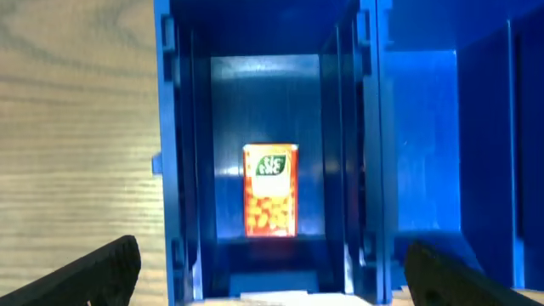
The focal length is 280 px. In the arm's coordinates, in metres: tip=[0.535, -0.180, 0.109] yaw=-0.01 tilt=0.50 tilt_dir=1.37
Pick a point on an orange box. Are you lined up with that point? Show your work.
Orange box: at (270, 160)
Going straight down, the gripper lands at: (261, 214)
Offset right in the picture ≈ 0.005 m
Offset up in the picture ≈ 0.033 m
Picture right, in the arm's axes = (cos(yaw), sin(yaw)) = (cos(-0.01), sin(-0.01)) = (1.000, -0.010)
Picture up, in the arm's axes = (-sin(yaw), cos(yaw)) = (0.010, 1.000)
Move = offset right × picture right + offset up × picture up = 0.005 × (1.000, -0.010) + 0.033 × (0.010, 1.000) = (0.005, 0.033) m
Goal = tip + move = (0.535, -0.180) + (0.005, 0.033) = (0.540, -0.147) m
Distance to move = √(0.005² + 0.033²) = 0.033 m
Lined up (within 0.02 m)? 0.033 ≥ 0.02, so no
